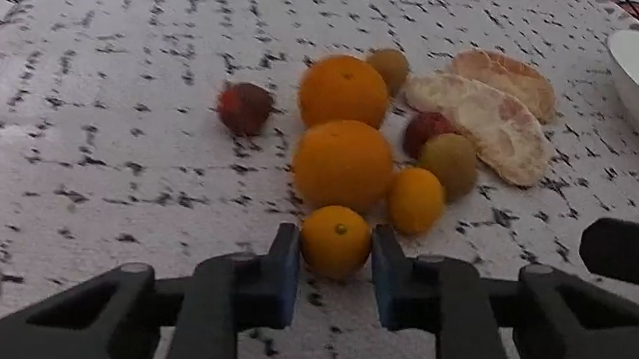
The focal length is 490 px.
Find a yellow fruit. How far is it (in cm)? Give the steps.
Position in the image: (337, 237)
Opposite edges: (336, 206), (336, 278)
Size in the image = 278 - 206 = 72 px
Actual size: about 2.2 cm
Distance = focal length * actual size / size in the image = 490 * 2.2 / 72 = 15.0 cm
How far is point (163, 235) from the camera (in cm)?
16.6
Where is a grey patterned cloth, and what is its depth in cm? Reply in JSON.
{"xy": [43, 139], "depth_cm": 18.7}
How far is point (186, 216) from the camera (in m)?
0.176
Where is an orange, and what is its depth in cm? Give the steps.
Position in the image: (341, 86)
Opposite edges: (299, 90), (388, 92)
Size in the image = sqrt((388 - 299)^2 + (92 - 90)^2) = 89 px
Actual size: about 4.0 cm
Distance = focal length * actual size / size in the image = 490 * 4.0 / 89 = 22.0 cm
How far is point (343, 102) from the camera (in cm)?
21.1
